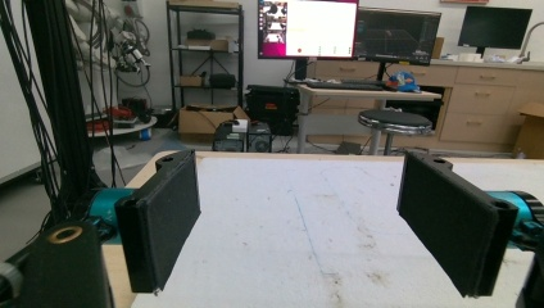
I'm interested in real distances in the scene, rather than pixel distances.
How far does the point at column 71, row 103 sit from the point at column 458, row 71? Round it. Answer in a sentence. -> They're about 3.0 meters apart.
What's the camera's distance to the point at column 128, row 135? Round it. Tell me briefly. -> Somewhere near 2.8 meters.
For this image, determine the depth of the point at column 16, row 116. Round it. Tell me briefly. -> 1.7 meters or so.
